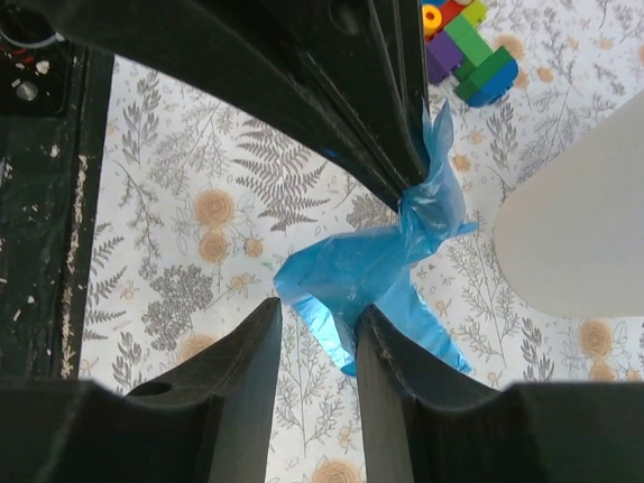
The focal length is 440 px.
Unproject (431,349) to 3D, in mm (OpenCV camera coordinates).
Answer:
(109, 107, 437)

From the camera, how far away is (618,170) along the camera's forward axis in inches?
11.59

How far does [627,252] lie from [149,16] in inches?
13.04

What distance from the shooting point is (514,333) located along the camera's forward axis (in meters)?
0.457

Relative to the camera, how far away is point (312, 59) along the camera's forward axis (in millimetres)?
102

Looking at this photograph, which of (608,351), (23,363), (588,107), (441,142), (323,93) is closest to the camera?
(323,93)

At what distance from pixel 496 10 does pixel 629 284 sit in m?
0.402

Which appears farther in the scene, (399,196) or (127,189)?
(127,189)

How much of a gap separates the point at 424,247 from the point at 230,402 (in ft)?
0.297

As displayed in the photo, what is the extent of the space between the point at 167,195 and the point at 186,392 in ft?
1.322

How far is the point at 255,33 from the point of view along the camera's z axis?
98mm

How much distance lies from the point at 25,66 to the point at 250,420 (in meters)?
0.515

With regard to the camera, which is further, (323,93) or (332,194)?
(332,194)

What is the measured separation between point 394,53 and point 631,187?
0.786 feet

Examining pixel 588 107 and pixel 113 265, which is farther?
pixel 588 107

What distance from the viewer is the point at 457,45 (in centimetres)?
48.7

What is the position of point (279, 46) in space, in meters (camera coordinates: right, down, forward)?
(-0.010, -0.045, 0.103)

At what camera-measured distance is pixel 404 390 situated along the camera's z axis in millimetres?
73

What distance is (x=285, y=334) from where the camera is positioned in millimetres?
426

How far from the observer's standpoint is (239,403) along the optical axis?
7.5cm

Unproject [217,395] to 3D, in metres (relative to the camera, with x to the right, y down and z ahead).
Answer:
(-0.017, 0.024, 0.069)

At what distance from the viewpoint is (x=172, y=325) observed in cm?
41.4

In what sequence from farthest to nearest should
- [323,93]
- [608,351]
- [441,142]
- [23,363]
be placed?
[608,351], [23,363], [441,142], [323,93]
